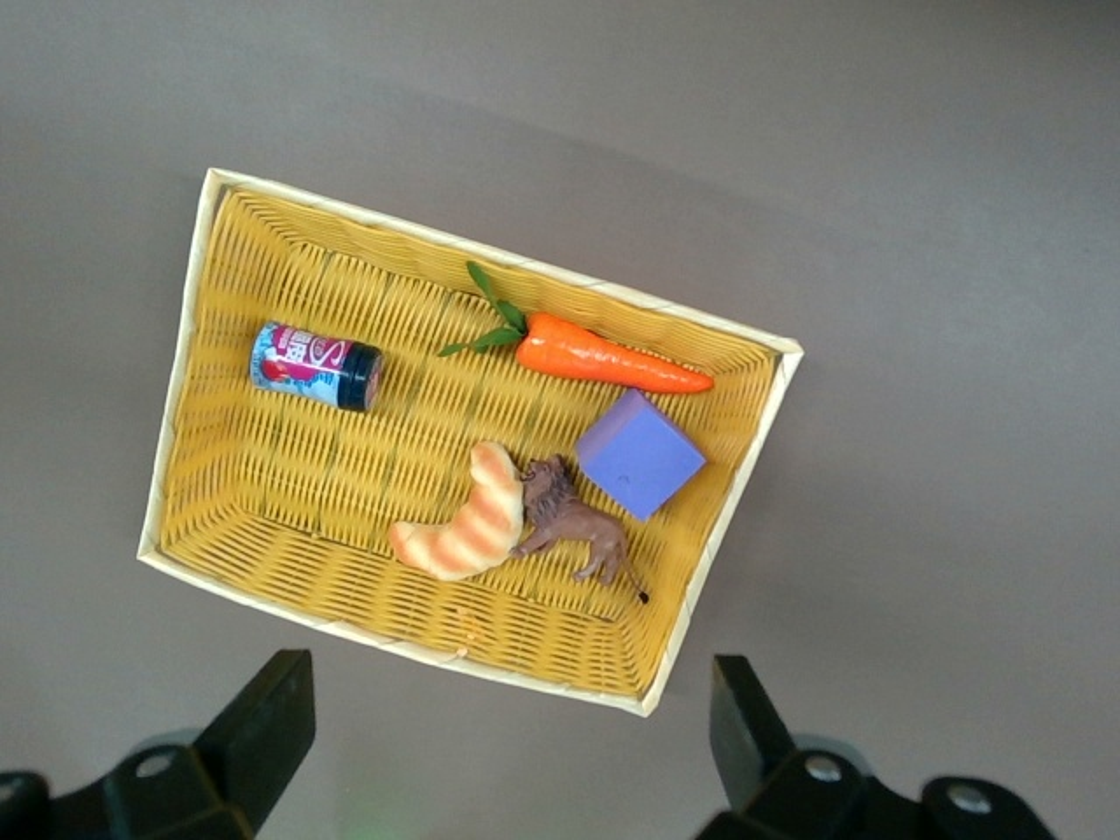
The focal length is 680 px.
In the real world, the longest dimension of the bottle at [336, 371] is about 0.085 metres.
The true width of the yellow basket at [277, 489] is 0.380 metres.
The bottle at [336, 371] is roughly 0.041 metres across.
